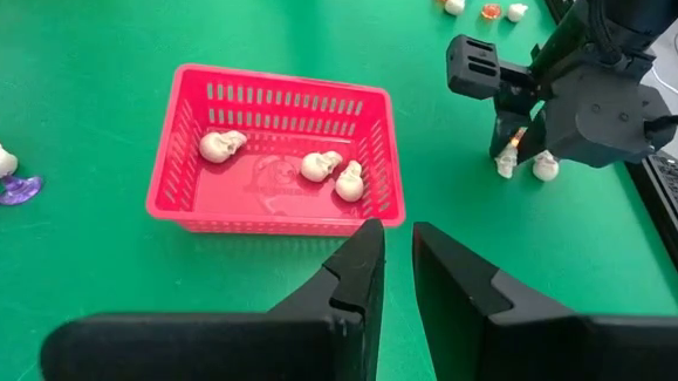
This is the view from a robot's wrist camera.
How far back from the lens is the white trinket seen at (x=350, y=185)? Give it in centimetres. No need to be exact. Digits only. -> 29
I need to line up with the white trinket seen at (x=350, y=185). How far sideways? Give it in centimetres. No need to be exact. -> left: 2
